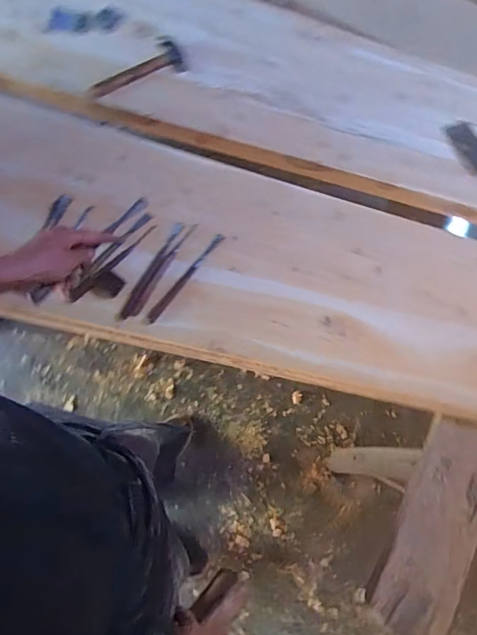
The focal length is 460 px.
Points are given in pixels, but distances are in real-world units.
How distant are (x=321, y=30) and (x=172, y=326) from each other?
941 millimetres

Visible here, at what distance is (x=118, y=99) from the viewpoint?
126.4 cm

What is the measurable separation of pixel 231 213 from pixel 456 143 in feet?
2.020

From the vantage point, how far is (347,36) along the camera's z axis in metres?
1.268

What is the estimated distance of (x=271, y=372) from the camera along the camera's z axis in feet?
3.368

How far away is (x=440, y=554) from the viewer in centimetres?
95.6

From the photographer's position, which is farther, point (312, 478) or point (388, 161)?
point (312, 478)

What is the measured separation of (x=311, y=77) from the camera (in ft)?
3.988

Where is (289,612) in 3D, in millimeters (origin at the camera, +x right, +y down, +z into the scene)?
(158, 902, 1421)

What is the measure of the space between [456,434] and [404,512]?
206 millimetres

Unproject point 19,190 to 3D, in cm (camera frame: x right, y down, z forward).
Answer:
(-55.4, -32.4, 120.6)

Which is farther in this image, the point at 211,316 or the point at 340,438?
the point at 340,438

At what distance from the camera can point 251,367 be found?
3.368 ft

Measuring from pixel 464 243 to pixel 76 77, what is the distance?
117.9 centimetres

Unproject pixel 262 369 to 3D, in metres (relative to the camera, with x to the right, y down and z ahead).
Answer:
(0.056, 0.116, 1.028)

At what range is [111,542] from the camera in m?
0.440

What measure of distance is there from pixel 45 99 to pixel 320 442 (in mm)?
1302

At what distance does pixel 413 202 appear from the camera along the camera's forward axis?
3.810 ft

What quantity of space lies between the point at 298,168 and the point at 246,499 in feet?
3.385

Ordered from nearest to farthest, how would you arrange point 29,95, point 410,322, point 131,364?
point 410,322 < point 29,95 < point 131,364

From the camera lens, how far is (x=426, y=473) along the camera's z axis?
1008mm

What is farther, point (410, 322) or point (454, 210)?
point (454, 210)

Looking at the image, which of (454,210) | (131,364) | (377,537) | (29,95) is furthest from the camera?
(131,364)
